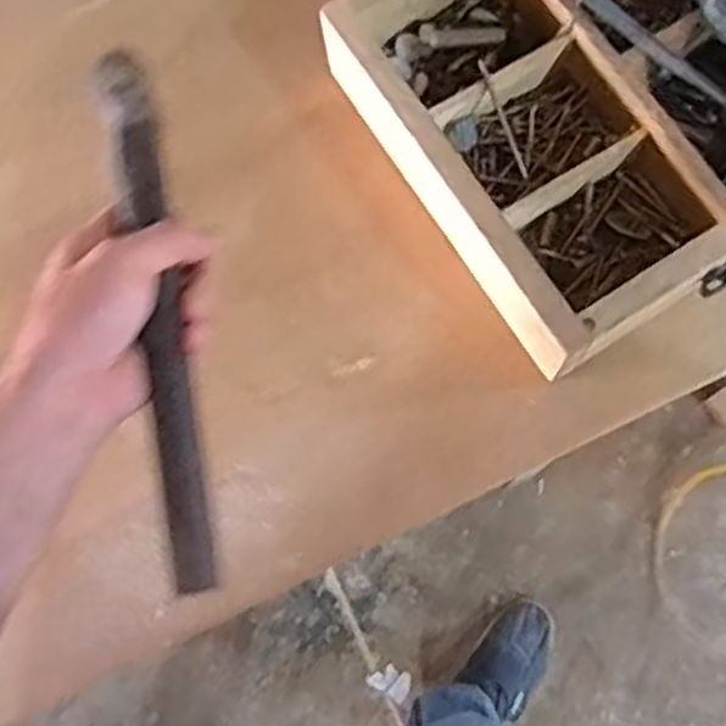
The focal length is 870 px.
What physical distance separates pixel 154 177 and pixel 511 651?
1030mm

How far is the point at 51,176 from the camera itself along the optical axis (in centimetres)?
69.0

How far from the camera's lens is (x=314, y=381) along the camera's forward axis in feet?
2.07

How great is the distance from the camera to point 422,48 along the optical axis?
0.65 meters

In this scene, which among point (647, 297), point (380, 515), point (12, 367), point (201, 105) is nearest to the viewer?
point (12, 367)

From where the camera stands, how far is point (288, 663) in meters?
1.38

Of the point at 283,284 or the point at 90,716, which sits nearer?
the point at 283,284

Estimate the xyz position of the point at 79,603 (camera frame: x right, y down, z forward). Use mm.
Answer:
(-191, 164, 613)

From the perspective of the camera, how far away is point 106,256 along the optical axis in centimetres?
43.6

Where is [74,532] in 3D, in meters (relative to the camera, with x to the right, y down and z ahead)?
(-0.197, 0.117, 0.620)

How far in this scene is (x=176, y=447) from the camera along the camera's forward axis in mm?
459

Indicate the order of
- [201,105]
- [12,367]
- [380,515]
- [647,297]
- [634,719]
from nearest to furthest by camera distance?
[12,367], [647,297], [380,515], [201,105], [634,719]

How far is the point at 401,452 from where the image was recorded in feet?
2.04

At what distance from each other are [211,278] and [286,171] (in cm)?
10.8

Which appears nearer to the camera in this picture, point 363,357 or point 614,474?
point 363,357

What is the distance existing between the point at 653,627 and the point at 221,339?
1.00 metres

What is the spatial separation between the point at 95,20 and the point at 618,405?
504 mm

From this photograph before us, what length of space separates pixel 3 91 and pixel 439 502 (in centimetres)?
46.9

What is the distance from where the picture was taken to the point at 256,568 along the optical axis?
608 mm

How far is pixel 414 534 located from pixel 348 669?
0.752 feet

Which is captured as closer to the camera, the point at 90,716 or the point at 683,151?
the point at 683,151

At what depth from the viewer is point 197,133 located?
2.209 ft

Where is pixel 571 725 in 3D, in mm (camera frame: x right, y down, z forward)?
(324, 557, 1331)
